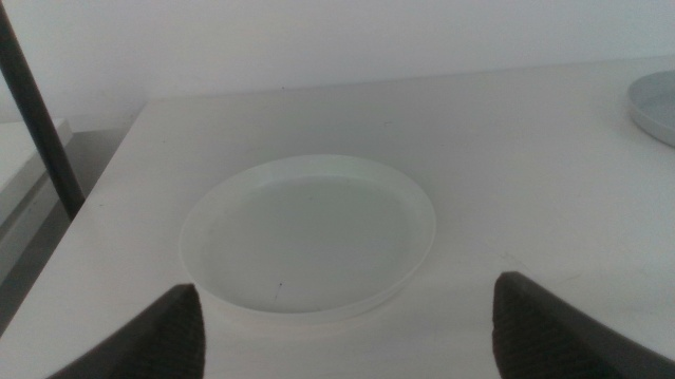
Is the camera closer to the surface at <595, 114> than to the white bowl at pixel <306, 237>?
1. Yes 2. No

2

